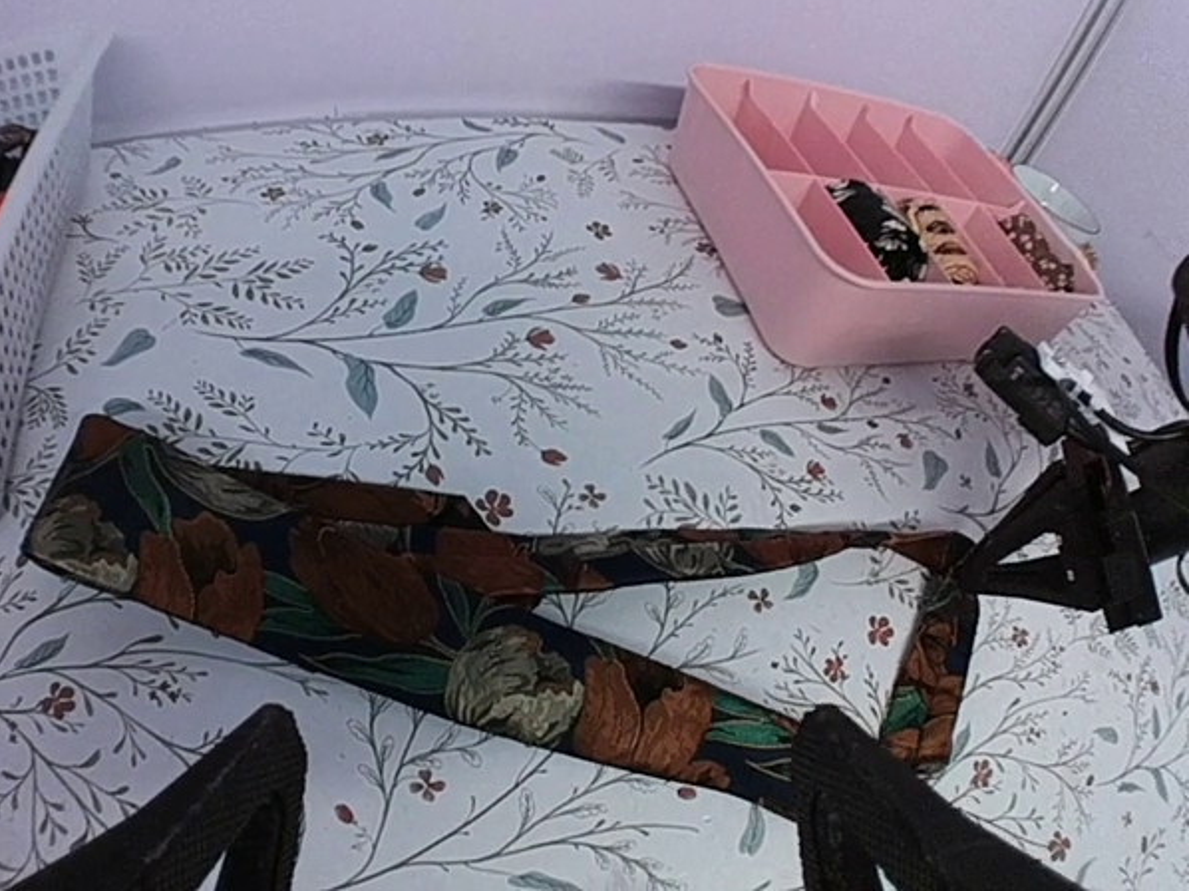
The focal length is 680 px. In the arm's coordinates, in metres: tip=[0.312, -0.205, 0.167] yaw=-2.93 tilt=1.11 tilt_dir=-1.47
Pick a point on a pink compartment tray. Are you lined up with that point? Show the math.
Pink compartment tray: pixel (812, 249)
Spot straight below the gripper: (461, 806)
Gap right in the picture ~ 0.155 m
Gap up in the picture ~ 0.245 m
Picture right, in the arm's axes = (cos(yaw), sin(yaw)) = (cos(-2.93), sin(-2.93)) = (-0.978, -0.210)
Picture up, in the arm's axes = (-sin(yaw), cos(yaw)) = (0.210, -0.978)
Move = gap right * picture right + gap up * picture up = 0.155 * (-0.978, -0.210) + 0.245 * (0.210, -0.978) = (-0.100, -0.272) m
Target = tip + move = (0.312, -0.205) + (-0.100, -0.272) = (0.212, -0.477) m
Distance to move = sqrt((-0.100)**2 + (-0.272)**2) = 0.290 m
Lined up (within 0.02 m)? 0.290 >= 0.02, so no
